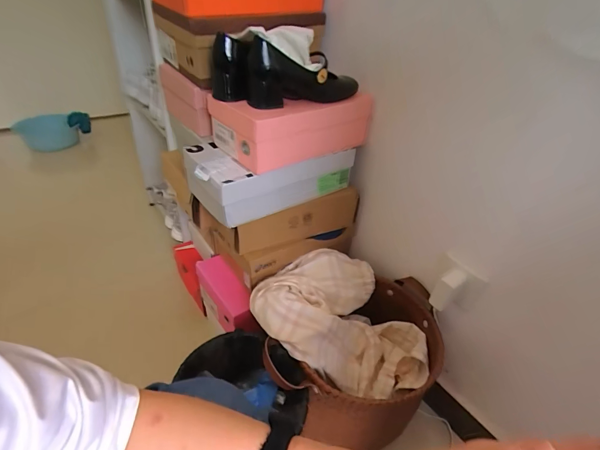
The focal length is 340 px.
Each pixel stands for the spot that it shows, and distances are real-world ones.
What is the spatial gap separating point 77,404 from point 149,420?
0.052m

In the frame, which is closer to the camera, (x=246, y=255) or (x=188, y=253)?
(x=246, y=255)

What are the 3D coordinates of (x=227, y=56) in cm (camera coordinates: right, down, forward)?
(-13.0, -30.1, 60.0)

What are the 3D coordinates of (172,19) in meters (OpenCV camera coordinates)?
(-0.253, -0.407, 0.664)

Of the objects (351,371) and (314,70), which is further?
(351,371)

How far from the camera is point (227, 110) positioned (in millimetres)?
602

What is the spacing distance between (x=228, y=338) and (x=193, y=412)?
1.249 feet

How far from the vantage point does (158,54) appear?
0.808 metres

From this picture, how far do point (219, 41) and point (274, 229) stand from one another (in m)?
0.365

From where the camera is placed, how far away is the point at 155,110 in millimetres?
939

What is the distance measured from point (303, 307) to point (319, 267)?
0.133 meters

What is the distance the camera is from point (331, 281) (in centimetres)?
71.2

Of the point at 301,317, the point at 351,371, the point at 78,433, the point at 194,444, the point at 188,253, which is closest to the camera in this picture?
the point at 78,433

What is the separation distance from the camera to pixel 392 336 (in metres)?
0.774

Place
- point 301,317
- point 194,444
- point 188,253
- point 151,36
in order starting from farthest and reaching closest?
point 188,253 → point 151,36 → point 301,317 → point 194,444

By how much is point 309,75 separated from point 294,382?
0.538 metres

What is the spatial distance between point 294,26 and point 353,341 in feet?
2.207

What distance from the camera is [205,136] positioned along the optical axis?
71.7cm

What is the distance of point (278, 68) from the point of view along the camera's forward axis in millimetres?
564

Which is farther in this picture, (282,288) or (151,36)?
(151,36)

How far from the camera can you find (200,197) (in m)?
0.655

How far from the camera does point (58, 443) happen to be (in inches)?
8.39

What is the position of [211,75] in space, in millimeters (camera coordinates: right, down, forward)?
(-168, -285, 639)
